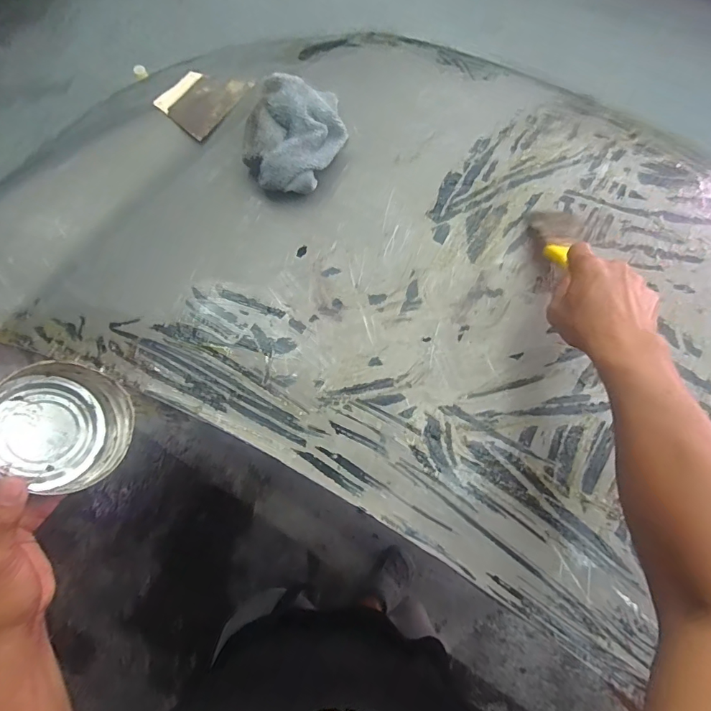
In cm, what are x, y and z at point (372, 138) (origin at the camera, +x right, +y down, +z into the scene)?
(2.4, -30.7, 60.5)

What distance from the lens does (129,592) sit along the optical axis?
1.252m

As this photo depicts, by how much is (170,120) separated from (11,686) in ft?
2.149

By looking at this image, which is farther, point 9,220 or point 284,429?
point 9,220

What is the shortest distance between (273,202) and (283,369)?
23.4cm

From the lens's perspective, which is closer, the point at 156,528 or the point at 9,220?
the point at 9,220

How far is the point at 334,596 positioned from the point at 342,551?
11.9 cm

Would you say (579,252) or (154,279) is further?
(154,279)

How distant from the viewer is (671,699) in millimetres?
234

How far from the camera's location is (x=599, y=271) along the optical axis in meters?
0.405

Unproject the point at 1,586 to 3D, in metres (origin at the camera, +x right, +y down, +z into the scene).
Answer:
(-0.245, 0.160, 0.297)

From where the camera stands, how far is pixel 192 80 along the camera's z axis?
0.654 m

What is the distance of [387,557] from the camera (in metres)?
1.261

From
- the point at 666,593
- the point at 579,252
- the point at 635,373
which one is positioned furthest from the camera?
the point at 579,252

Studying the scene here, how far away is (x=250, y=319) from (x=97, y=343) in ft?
0.608

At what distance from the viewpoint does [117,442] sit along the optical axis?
1.233 feet

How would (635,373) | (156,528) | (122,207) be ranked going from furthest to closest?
(156,528) → (122,207) → (635,373)

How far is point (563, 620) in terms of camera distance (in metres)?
0.431

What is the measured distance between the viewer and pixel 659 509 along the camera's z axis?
31.1cm

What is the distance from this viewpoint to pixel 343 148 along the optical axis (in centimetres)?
59.1

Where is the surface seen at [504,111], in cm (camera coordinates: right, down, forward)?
(21.9, -35.9, 62.9)

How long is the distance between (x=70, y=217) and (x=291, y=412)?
406 millimetres

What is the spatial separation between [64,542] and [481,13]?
8.577 ft
